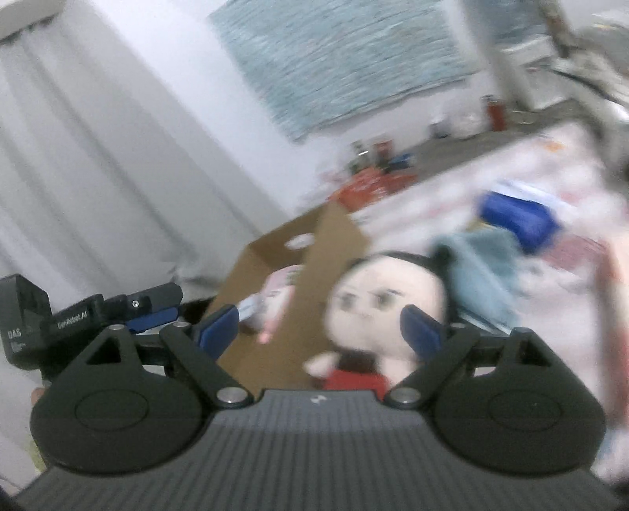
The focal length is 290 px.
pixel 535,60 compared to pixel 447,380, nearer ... Pixel 447,380.
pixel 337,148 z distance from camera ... 1.71 meters.
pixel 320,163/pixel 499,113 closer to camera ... Pixel 499,113.
